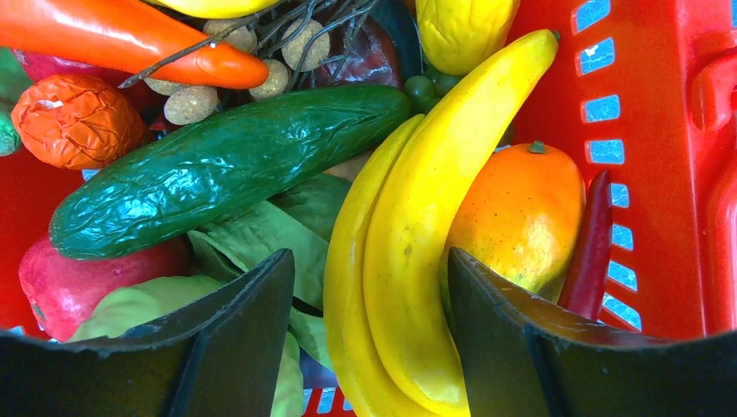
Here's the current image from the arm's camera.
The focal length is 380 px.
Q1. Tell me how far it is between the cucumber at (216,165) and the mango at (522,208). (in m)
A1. 0.123 m

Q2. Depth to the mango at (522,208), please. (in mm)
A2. 132 mm

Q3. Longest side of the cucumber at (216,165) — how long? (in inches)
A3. 6.5 in

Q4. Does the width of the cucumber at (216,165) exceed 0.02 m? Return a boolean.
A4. true

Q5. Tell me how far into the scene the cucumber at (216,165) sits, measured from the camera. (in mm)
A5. 159 mm

